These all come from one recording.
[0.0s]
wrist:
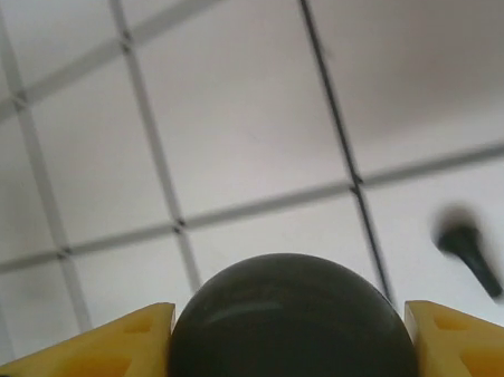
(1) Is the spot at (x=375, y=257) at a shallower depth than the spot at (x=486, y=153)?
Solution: Nope
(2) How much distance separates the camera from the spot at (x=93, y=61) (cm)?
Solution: About 24.7 cm
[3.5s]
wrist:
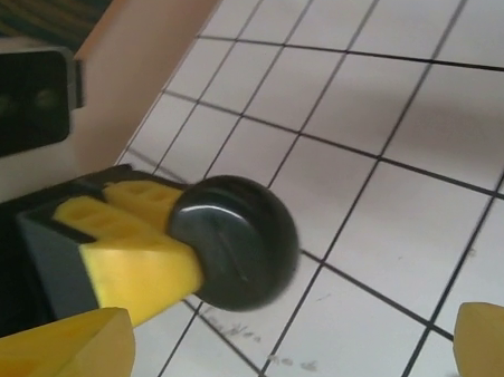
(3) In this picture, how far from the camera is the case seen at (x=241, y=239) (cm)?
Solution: About 14.0 cm
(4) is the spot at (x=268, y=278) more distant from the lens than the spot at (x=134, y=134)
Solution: Nope
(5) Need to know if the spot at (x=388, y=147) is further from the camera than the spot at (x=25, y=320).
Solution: Yep
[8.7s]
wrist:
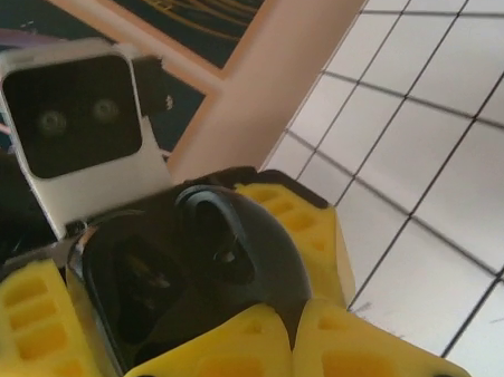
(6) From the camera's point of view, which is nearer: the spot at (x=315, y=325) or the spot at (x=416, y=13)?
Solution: The spot at (x=315, y=325)
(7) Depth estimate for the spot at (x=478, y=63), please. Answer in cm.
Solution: About 38.3 cm
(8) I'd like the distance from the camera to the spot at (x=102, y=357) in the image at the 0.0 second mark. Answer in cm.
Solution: About 7.4 cm
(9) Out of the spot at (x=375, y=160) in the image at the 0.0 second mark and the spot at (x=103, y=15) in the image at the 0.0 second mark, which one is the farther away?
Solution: The spot at (x=103, y=15) in the image at the 0.0 second mark
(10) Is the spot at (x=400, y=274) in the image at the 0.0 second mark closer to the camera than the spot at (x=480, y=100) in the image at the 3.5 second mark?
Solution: Yep
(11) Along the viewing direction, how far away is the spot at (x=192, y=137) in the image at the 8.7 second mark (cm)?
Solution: About 68.2 cm
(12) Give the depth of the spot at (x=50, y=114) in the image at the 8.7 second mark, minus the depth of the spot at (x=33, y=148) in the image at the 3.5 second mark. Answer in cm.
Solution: -3.7 cm
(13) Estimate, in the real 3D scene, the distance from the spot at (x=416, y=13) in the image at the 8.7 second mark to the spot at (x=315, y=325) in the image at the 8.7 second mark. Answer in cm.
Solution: About 50.8 cm
